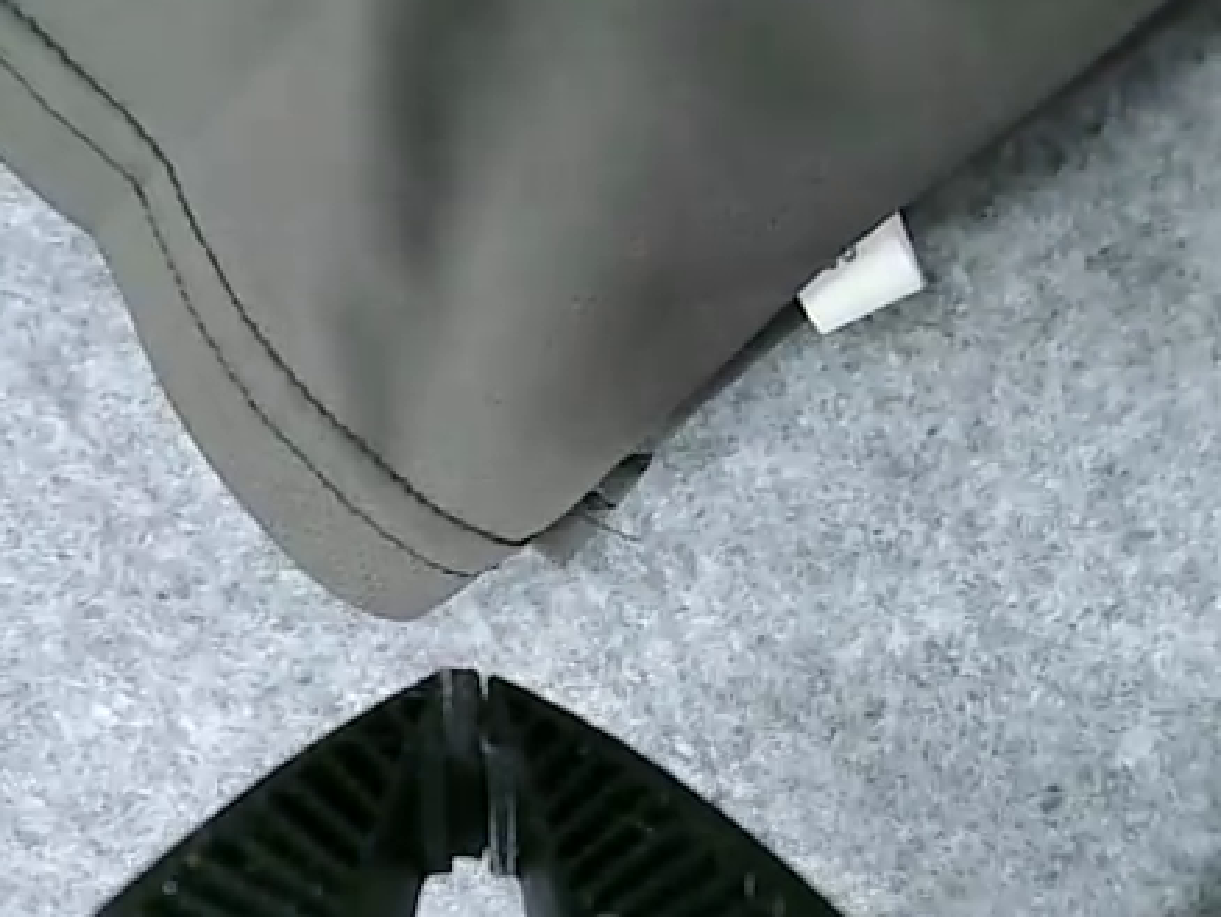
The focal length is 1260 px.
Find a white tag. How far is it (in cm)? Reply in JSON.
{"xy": [865, 274], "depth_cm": 15.7}
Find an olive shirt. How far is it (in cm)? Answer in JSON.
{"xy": [505, 157], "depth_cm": 15.8}
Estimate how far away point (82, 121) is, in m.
0.172
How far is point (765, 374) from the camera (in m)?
0.169
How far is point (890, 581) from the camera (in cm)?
17.6
